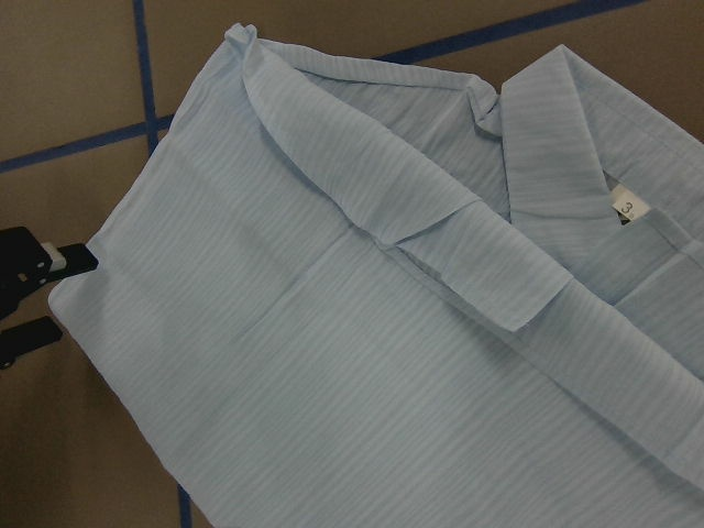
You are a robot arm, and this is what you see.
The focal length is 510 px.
The distance from the camera to point column 199, row 80 is 36.2 cm.
From the viewpoint of this photo, point column 525, row 442 is 29.1 cm away.
The range from the camera to point column 229, row 72 is 35.2 cm.
Point column 199, row 80 lies at a distance from point column 227, row 90 of about 2.5 cm.
The camera sees point column 501, row 81 at a depth of 29.9 cm.
The distance from the camera to point column 683, row 110 comes out to 26.8 cm.
Point column 683, row 110 and point column 501, row 81 are 9.7 cm apart.
The depth of point column 227, row 90 is 35.4 cm.
